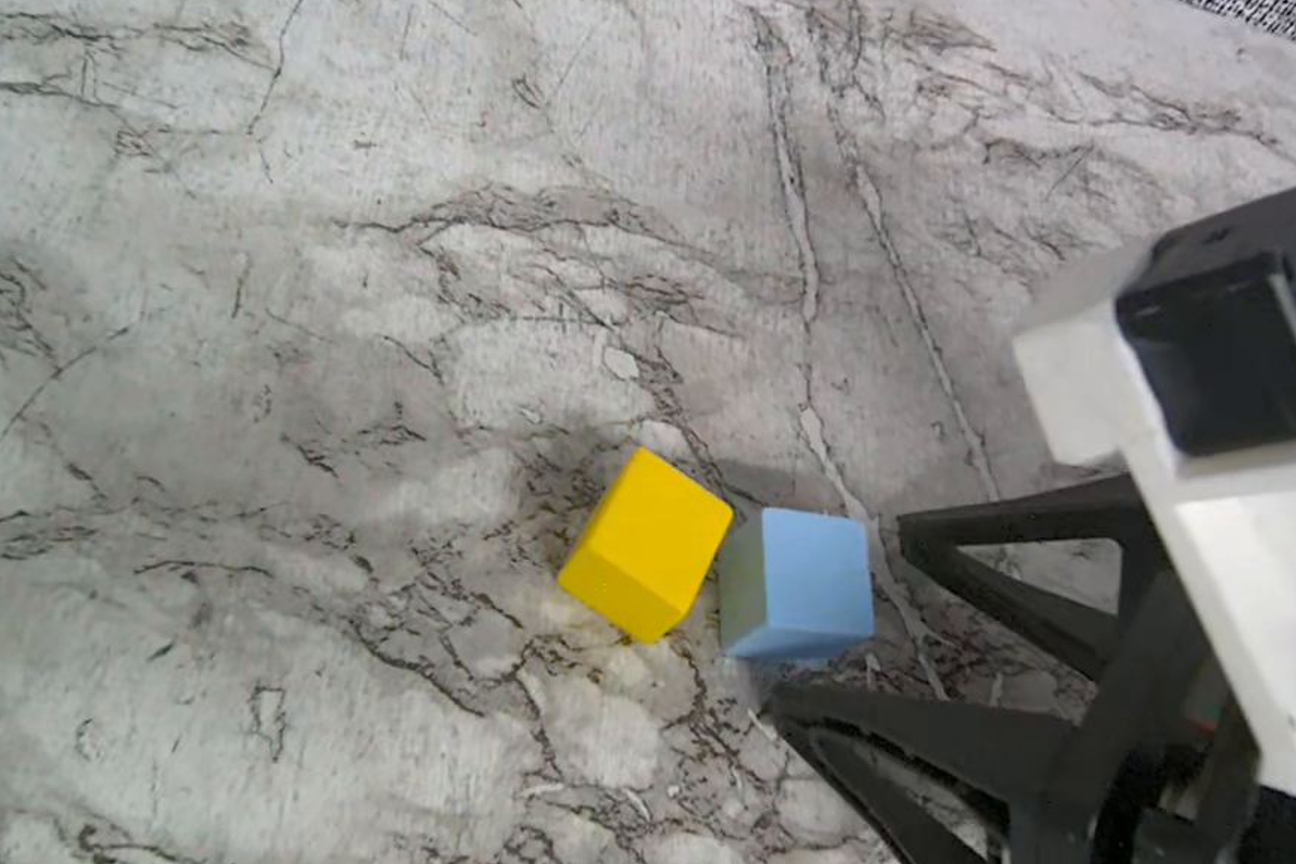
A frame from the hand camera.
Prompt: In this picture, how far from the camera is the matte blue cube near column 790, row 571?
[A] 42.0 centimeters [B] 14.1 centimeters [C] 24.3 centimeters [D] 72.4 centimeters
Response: [C]

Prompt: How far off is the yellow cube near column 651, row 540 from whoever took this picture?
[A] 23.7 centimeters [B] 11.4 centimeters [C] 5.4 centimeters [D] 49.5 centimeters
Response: [A]

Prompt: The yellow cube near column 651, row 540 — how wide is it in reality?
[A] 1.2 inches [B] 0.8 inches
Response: [A]

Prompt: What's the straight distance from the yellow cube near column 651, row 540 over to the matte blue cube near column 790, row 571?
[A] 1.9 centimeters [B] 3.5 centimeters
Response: [B]

